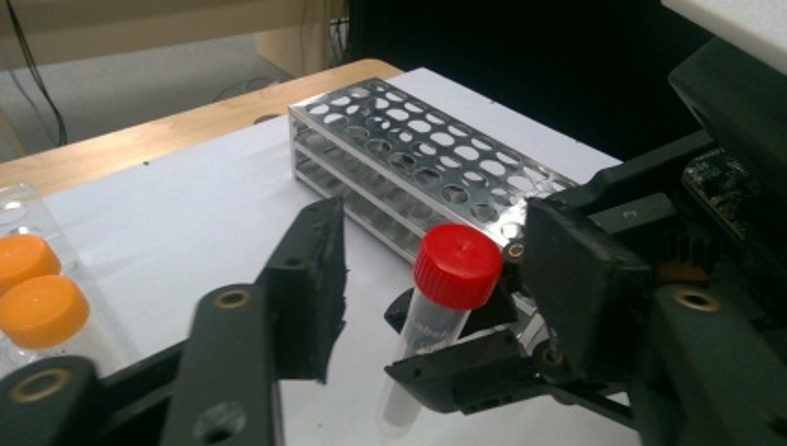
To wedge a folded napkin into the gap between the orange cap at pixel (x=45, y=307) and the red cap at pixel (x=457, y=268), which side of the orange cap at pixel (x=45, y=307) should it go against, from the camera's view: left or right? right
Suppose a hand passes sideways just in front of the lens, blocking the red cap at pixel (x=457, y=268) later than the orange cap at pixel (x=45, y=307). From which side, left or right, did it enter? left
